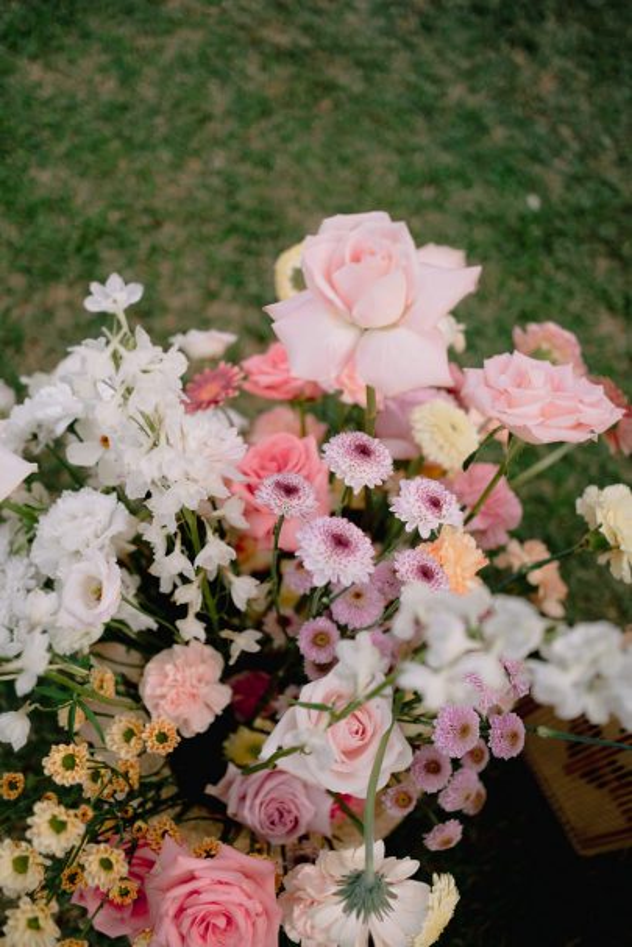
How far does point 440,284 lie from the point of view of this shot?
0.722 m.
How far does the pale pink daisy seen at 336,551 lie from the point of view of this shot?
0.689 m.
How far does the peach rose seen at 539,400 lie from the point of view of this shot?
0.723 m.
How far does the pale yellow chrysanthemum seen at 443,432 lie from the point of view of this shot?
0.850 m.
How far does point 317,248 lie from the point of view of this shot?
0.720 m.
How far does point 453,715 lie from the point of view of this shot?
0.719 m.
